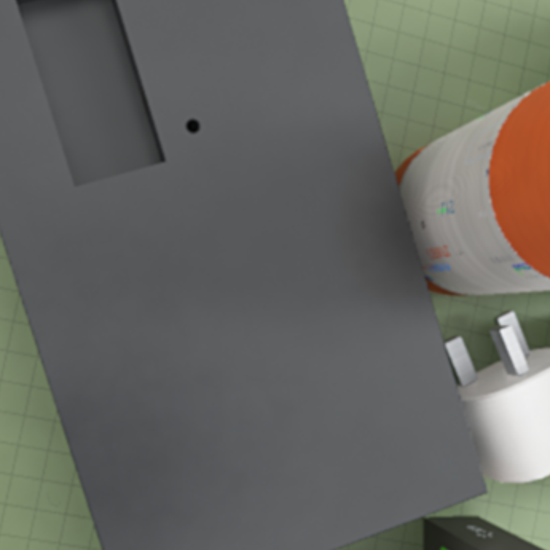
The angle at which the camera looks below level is 77°.
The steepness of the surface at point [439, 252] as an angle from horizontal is 90°.
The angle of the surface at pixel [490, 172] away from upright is 1°.
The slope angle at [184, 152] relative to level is 0°.
